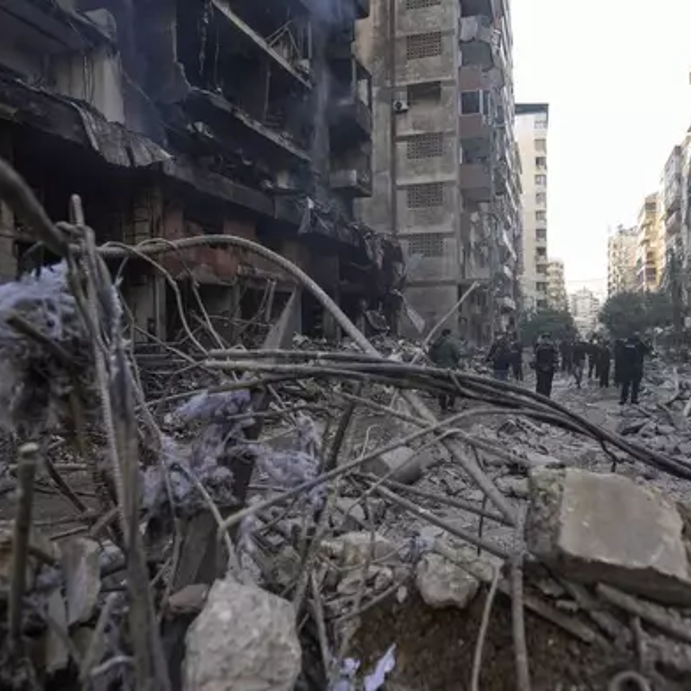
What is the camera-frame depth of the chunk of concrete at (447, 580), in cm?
192.0
